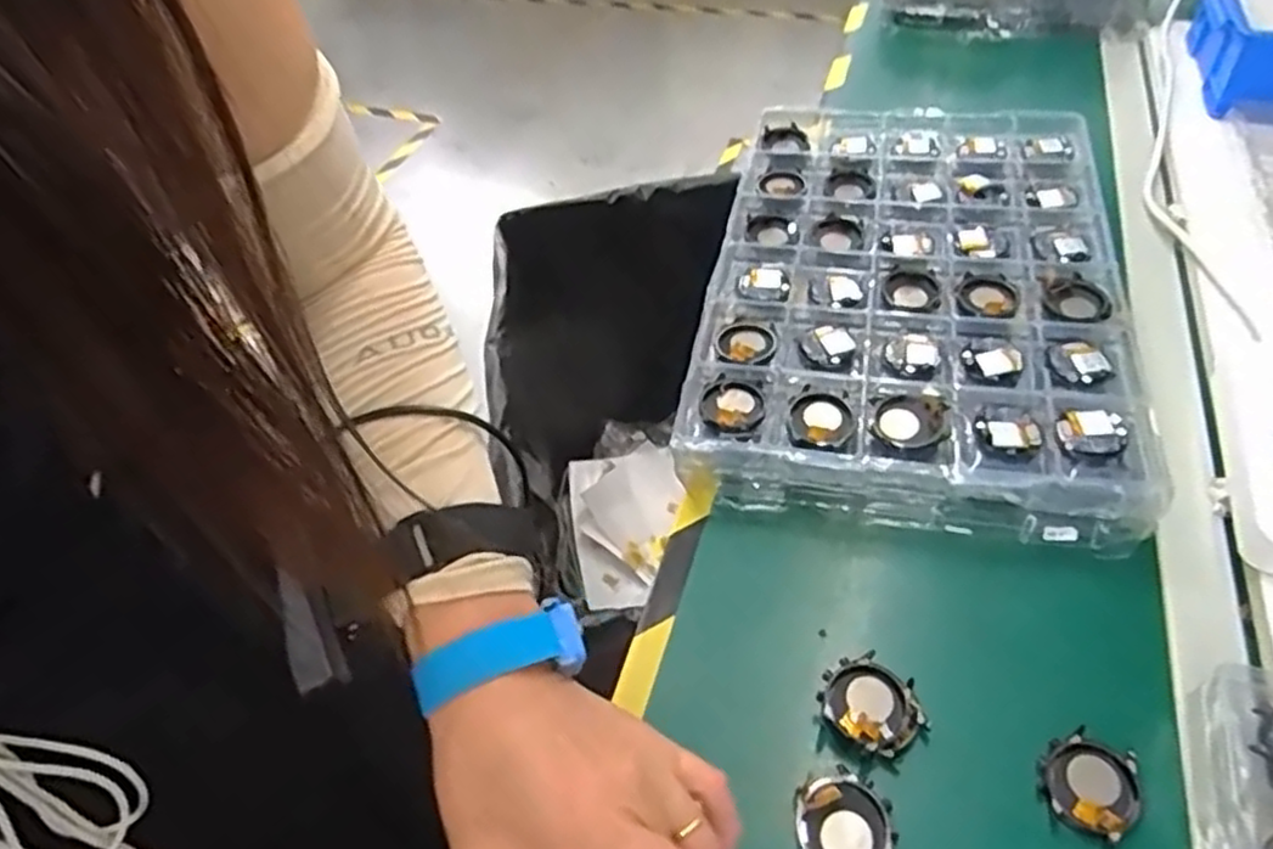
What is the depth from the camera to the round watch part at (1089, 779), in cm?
41.1
